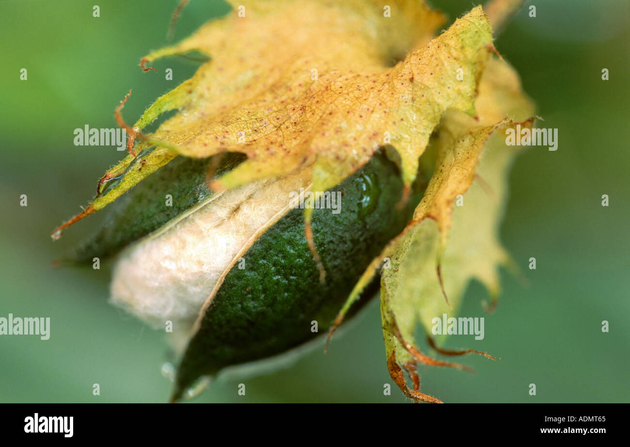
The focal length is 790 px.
distance camera the water droplet at (x=368, y=193)
(Unit: cm) Use a full sentence.
=> As far as I can tell, the water droplet at (x=368, y=193) is 9.1 centimetres from the camera.
